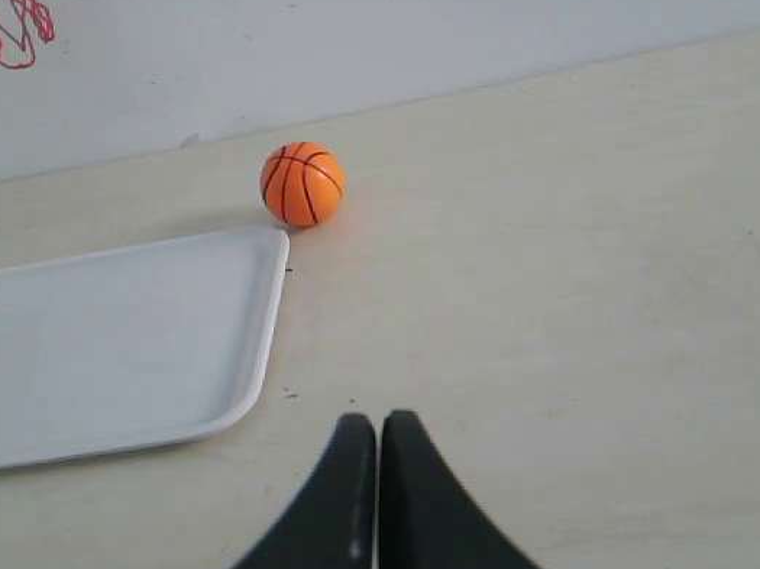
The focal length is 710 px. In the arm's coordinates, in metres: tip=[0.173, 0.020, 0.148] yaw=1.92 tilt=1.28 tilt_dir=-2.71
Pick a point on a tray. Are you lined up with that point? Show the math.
Tray: at (7, 436)
Going straight down, the gripper lands: below the image
Offset right in the image ≈ -0.254 m
Offset up in the image ≈ 0.190 m
Image right, in the arm's axes = (cos(yaw), sin(yaw)) = (cos(1.92), sin(1.92)) = (-0.342, 0.940)
Image up, in the arm's axes = (-sin(yaw), cos(yaw)) = (-0.940, -0.342)
Move = offset right × image right + offset up × image up = -0.254 × (-0.342, 0.940) + 0.190 × (-0.940, -0.342) = (-0.092, -0.304) m
Goal = tip + move = (0.173, 0.020) + (-0.092, -0.304) = (0.081, -0.284) m
Length of the move = √((-0.092)² + (-0.304)²) = 0.318 m
Lined up (within 0.02 m)? 0.318 ≥ 0.02, so no
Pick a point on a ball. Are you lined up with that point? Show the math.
Ball: at (304, 183)
Going straight down, the gripper lands: below the image
Offset right in the image ≈ -0.086 m
Offset up in the image ≈ 0.358 m
Image right, in the arm's axes = (cos(yaw), sin(yaw)) = (cos(1.92), sin(1.92)) = (-0.342, 0.940)
Image up, in the arm's axes = (-sin(yaw), cos(yaw)) = (-0.940, -0.342)
Move = offset right × image right + offset up × image up = -0.086 × (-0.342, 0.940) + 0.358 × (-0.940, -0.342) = (-0.307, -0.203) m
Goal = tip + move = (0.173, 0.020) + (-0.307, -0.203) = (-0.134, -0.183) m
Length of the move = √((-0.307)² + (-0.203)²) = 0.368 m
Lined up (within 0.02 m)? 0.368 ≥ 0.02, so no
